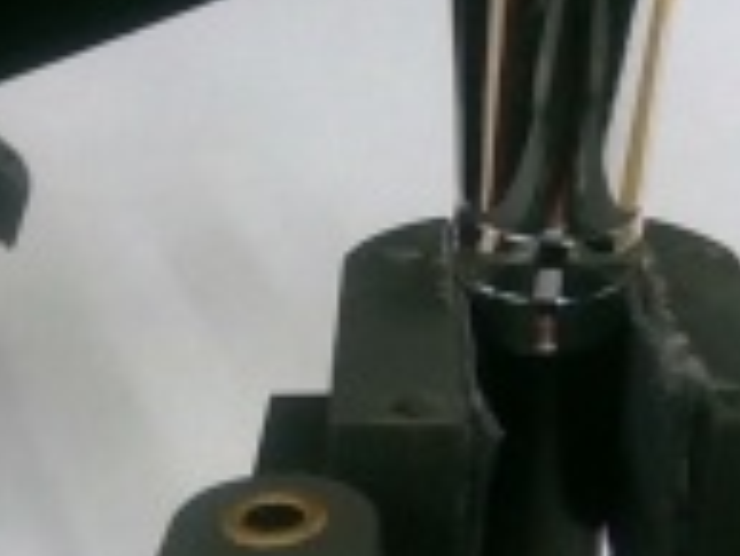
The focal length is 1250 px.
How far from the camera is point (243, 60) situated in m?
0.525

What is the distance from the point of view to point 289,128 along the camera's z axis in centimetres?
47.6

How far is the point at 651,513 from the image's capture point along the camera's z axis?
8.6 cm

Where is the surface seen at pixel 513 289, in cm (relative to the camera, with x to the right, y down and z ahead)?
(1.1, 0.1, 9.4)

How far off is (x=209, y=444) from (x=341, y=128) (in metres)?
0.159

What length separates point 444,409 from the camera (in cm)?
8.0

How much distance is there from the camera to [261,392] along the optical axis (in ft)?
1.192

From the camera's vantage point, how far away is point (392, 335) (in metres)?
0.091

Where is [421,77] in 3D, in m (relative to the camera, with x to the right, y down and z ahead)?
(0.021, -0.077, 0.487)

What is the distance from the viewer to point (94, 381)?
0.384 meters

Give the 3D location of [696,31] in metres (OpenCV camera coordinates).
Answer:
(0.124, -0.093, 0.473)

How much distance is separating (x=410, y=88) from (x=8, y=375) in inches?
7.30

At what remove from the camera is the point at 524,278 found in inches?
3.70

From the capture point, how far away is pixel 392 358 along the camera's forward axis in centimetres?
8.8
